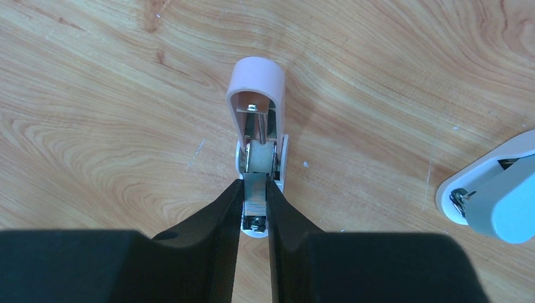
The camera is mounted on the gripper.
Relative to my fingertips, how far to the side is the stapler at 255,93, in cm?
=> Right: 0.2 centimetres.
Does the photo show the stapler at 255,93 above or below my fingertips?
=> Above.
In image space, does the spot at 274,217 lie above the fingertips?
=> No.
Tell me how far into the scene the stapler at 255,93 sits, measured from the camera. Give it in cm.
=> 10.7 centimetres.
